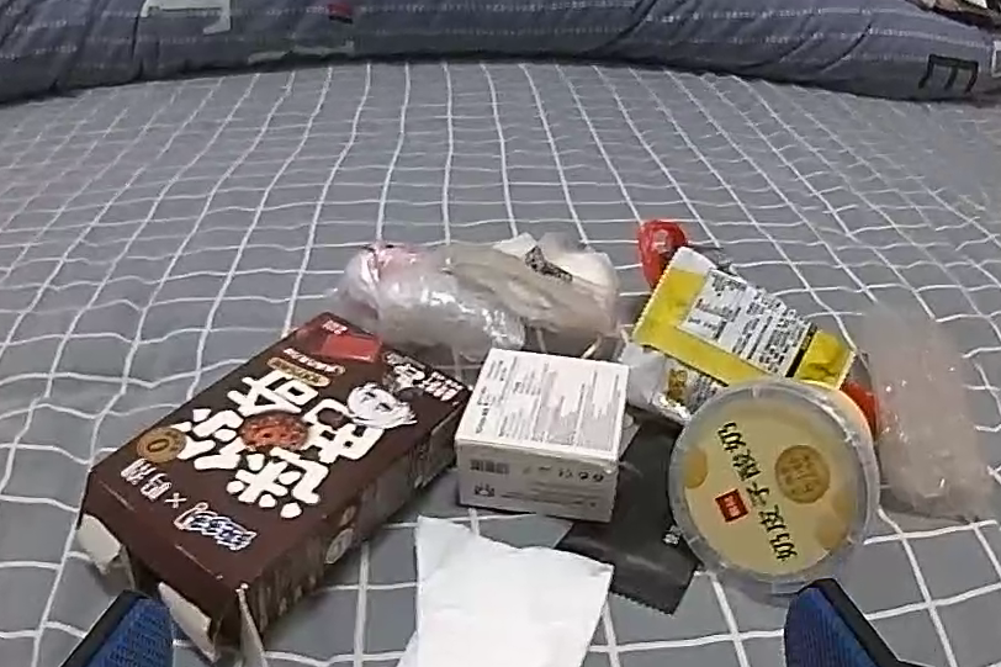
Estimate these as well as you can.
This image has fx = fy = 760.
Please work out how wide the small white box near <544, 428> is.
Somewhere near 0.070 meters.
Pick the nearer of the small white box near <544, 428> and the crumpled white tissue near <499, 650>.
The crumpled white tissue sits closer.
What's the camera's distance to the tipped yellow tub near <771, 488>?
About 0.280 meters.
Estimate, in the real 3D scene, the distance from the crumpled white tissue near <499, 650> to the brown carton near <266, 464>.
Just about 0.114 meters.
